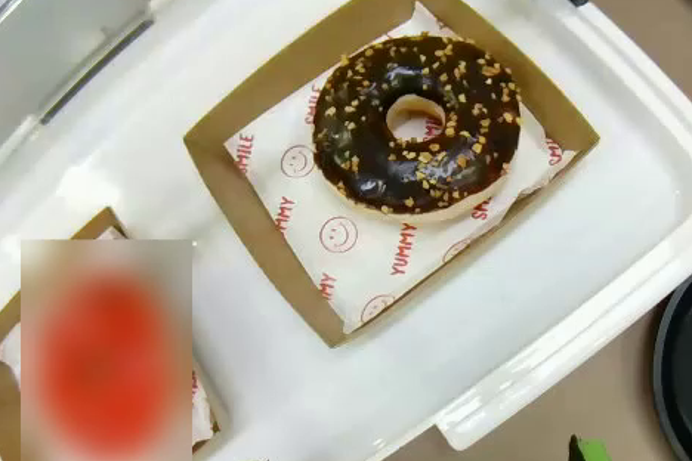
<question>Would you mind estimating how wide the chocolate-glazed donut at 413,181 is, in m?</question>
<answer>0.09</answer>
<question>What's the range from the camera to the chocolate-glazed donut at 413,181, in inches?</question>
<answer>8</answer>
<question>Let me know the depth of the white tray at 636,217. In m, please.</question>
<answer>0.22</answer>
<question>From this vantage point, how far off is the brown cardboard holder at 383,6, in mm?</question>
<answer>240</answer>
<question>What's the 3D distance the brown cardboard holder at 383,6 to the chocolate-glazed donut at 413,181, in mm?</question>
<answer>103</answer>
